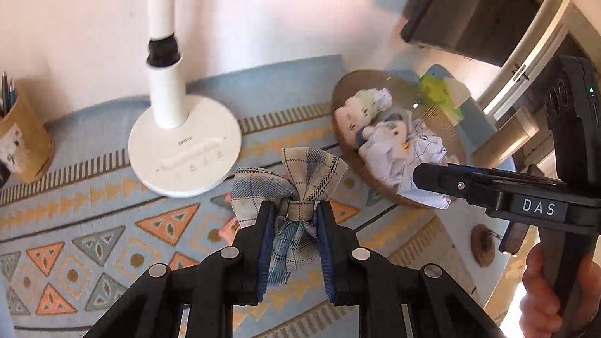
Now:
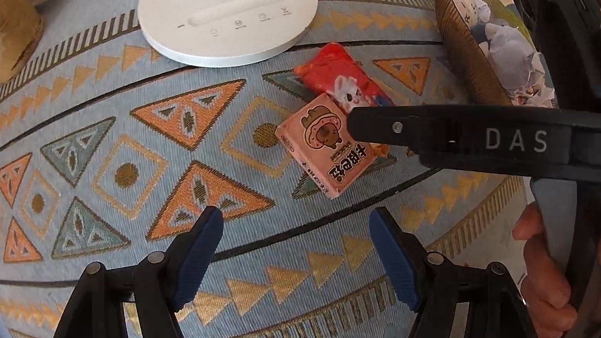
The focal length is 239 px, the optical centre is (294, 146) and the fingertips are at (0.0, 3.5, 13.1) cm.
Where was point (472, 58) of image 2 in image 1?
[356, 158]
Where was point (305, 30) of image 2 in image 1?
[234, 164]
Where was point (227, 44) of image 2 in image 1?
[186, 182]
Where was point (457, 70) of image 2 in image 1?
[352, 165]
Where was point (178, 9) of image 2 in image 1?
[154, 155]
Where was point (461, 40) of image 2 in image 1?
[347, 147]
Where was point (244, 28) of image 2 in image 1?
[196, 170]
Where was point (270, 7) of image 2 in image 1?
[210, 152]
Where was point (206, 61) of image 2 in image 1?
[176, 193]
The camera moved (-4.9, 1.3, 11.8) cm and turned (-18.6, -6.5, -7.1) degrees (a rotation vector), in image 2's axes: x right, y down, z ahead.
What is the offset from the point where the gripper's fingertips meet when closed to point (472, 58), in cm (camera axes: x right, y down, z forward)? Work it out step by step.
In image 1: (356, 158)
Lens distortion: too large to triangulate
Depth ≈ 15.8 cm
Right of the camera ≈ 15.8 cm
Down from the camera ≈ -7.8 cm
Offset = (right, down, depth) - fingertips = (15.8, -7.8, 15.8) - (0.0, 3.5, 13.1) = (15.8, -11.3, 2.7) cm
Between the fingers? no
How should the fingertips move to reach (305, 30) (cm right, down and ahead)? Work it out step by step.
In image 1: (234, 164)
Lens distortion: too large to triangulate
Depth ≈ 17.2 cm
Right of the camera ≈ 0.8 cm
Down from the camera ≈ -9.1 cm
Offset = (right, down, depth) - fingertips = (0.8, -9.1, 17.2) - (0.0, 3.5, 13.1) = (0.8, -12.6, 4.1) cm
Between the fingers? no
